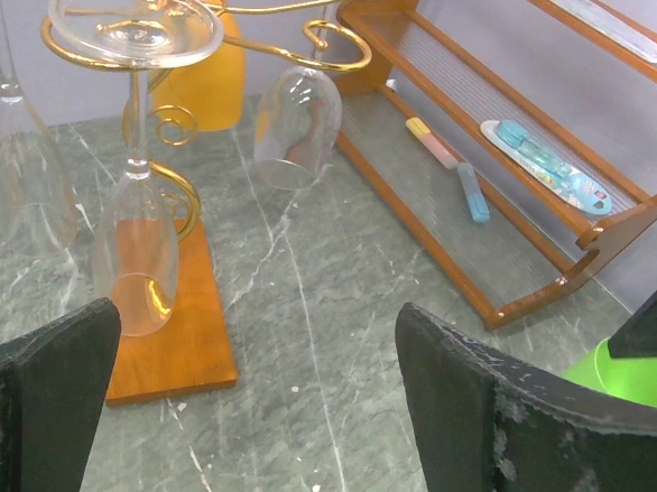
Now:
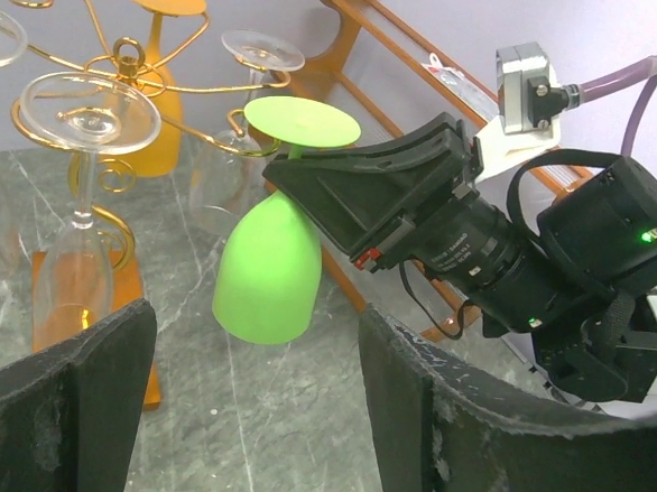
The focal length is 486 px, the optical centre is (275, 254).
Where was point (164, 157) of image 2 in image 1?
[226, 109]
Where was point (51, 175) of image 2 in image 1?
[111, 145]
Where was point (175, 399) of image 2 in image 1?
[252, 376]
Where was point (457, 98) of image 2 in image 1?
[569, 14]
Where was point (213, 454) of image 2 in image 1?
[297, 435]
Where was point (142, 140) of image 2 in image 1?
[201, 49]
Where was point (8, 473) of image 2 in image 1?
on the gripper
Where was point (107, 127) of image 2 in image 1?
[157, 40]
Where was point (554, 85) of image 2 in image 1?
out of view
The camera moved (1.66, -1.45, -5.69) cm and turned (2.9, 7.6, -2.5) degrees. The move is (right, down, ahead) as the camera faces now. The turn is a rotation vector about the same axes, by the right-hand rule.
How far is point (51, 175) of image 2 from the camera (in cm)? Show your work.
In image 1: (111, 145)
Lens distortion: small
Corrected for the turn = (111, 145) rotated by (-2.9, -7.6, 2.5) degrees = (42, 157)
Disparity in y = 157 - 175 = -18 px
Pixels from centre = 157 - 254 = -97 px
Depth = (focal length · move down - pixels from centre · move ahead) / disparity = (486 · (-1.45) - (-97) · (-5.69)) / (-18) = (-704.7 - 551.93) / (-18) = -1256.63 / (-18) = 69.8 cm
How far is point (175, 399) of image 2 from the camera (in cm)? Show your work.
In image 1: (252, 376)
Lens distortion: small
Corrected for the turn = (252, 376) rotated by (-2.9, -7.6, 2.5) degrees = (180, 402)
Disparity in x = 180 - 175 = 5 px, too small to triangulate
Estimated depth ≈ 52.7 cm
